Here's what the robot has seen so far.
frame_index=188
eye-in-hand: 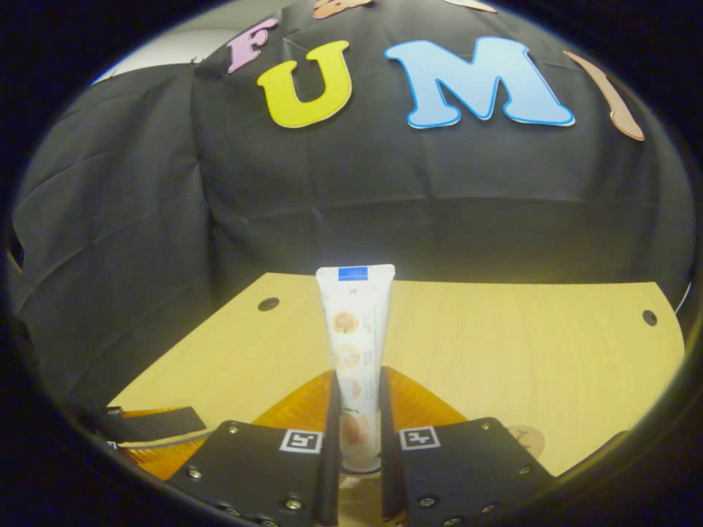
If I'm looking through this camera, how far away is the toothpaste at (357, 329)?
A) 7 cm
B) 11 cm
B
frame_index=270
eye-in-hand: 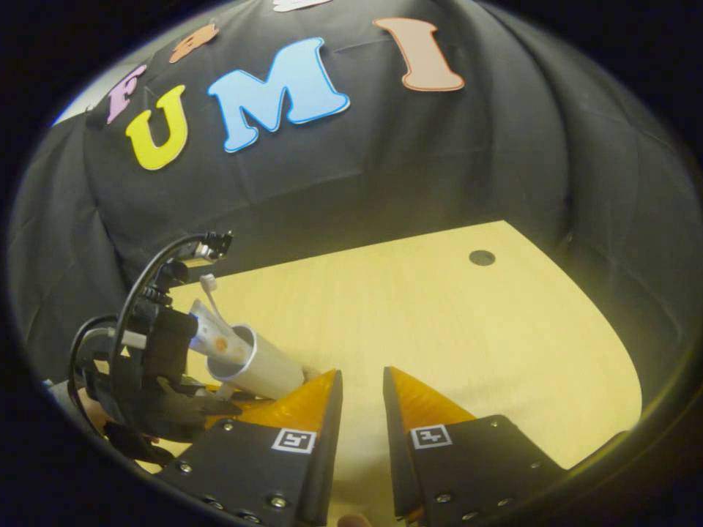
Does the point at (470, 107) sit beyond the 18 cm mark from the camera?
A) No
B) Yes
B
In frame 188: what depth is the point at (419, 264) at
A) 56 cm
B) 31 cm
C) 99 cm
A
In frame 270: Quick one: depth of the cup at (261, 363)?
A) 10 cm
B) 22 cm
B
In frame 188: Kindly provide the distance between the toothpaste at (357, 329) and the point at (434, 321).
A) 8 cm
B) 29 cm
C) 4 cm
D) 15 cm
B
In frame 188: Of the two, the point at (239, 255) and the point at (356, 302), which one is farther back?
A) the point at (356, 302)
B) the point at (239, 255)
B
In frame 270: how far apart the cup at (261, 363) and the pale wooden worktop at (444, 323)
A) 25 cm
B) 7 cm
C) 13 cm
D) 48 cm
A
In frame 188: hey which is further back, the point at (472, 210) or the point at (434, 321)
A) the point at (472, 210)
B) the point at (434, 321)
A
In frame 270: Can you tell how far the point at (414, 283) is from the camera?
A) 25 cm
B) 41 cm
B
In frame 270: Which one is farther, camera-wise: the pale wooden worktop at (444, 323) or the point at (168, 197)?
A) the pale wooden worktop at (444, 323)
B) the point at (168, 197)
B
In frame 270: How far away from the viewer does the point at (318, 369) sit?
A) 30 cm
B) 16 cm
A
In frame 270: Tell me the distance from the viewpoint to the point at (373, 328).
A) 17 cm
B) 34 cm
B
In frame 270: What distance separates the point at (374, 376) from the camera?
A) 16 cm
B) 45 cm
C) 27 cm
C
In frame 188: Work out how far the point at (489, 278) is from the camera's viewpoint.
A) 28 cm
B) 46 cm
B
